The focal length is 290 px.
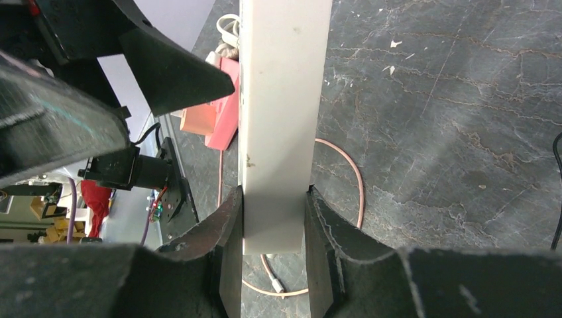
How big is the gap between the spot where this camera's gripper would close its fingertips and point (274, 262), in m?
0.184

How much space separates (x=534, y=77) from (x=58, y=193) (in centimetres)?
164.1

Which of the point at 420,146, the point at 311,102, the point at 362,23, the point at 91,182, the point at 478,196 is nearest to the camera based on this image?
the point at 311,102

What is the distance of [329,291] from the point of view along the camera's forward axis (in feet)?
0.219

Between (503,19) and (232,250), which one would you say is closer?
(232,250)

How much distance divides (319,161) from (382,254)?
0.736 ft

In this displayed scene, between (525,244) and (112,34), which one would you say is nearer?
(525,244)

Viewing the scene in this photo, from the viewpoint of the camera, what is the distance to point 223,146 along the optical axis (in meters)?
0.426

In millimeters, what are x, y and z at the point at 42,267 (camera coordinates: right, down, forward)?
(-27, 12, 32)

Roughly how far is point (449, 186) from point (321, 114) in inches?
5.75

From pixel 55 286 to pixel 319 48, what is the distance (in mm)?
101

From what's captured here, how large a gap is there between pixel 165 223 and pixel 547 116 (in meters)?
0.545

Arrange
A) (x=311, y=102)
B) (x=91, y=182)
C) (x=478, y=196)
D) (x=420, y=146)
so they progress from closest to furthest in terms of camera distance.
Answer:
(x=311, y=102) < (x=478, y=196) < (x=420, y=146) < (x=91, y=182)

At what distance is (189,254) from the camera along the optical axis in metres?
0.066

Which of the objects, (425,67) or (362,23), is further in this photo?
(362,23)

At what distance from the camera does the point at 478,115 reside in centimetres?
19.3

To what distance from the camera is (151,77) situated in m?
0.203

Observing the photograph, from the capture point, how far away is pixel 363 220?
0.787ft

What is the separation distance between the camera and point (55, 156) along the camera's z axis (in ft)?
0.389

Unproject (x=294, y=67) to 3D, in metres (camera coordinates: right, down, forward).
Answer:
(0.006, -0.035, 0.108)

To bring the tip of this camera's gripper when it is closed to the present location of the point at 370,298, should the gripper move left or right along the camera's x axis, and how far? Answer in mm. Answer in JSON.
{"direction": "right", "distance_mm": 17}

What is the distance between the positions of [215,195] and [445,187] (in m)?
0.320

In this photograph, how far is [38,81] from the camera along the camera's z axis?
10.6 centimetres

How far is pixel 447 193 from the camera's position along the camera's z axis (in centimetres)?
19.6

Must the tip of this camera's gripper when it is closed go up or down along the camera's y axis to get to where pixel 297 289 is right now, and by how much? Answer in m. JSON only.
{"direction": "down", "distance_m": 0.108}

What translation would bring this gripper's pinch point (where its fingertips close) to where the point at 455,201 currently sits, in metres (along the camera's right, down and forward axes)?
(0.120, 0.011, 0.042)

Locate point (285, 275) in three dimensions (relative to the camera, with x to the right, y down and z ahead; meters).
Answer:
(0.006, 0.118, 0.292)
